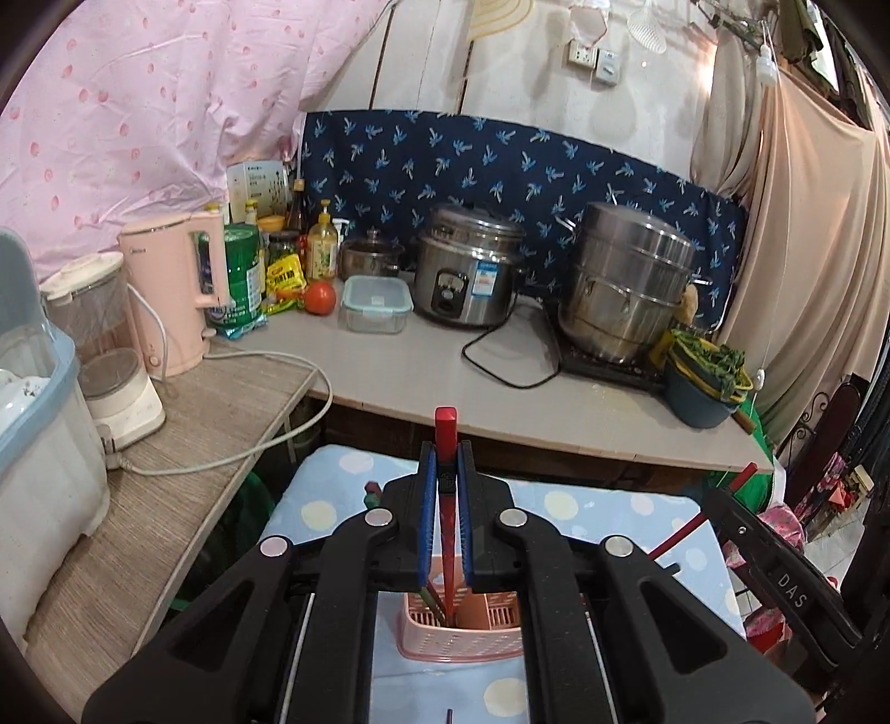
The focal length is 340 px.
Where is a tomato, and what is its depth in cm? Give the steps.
Location: (320, 297)
Edge pixels: (320, 280), (320, 315)
Span in the image = 315 - 280 = 35 px
True span ≈ 7.7 cm
Depth = focal length * true span / span in the image = 340 * 7.7 / 35 = 74.8 cm
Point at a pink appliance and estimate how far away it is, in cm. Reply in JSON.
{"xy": [174, 280], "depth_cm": 37.3}
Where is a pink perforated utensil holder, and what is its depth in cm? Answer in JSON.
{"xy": [489, 634], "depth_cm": 18.2}
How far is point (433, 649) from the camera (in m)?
0.22
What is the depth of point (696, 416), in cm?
59.5
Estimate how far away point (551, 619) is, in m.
0.04
